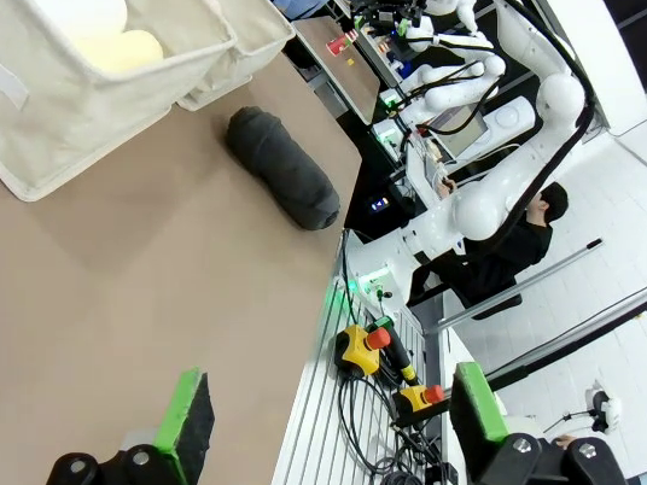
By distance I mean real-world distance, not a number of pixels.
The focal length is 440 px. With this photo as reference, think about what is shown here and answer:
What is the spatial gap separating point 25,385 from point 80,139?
0.597 feet

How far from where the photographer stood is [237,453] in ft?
1.167

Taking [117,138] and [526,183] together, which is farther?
[526,183]

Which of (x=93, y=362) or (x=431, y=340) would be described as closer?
(x=93, y=362)

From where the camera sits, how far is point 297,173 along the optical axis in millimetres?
611

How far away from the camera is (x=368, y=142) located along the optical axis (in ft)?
6.717

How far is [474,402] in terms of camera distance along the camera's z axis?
0.111 metres

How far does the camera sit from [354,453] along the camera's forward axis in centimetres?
72.5

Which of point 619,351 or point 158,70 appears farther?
point 619,351

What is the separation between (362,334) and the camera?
85.1 cm

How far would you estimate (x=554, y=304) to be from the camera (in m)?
2.578

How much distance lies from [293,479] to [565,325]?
2390 mm

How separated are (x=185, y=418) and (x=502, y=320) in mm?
3010

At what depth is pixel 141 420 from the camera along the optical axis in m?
0.300

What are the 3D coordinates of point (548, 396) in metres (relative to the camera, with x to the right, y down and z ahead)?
(1.241, 0.838, 2.083)

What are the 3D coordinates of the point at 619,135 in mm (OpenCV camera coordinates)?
(2841, -1052, 3445)

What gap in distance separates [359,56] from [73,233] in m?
2.774
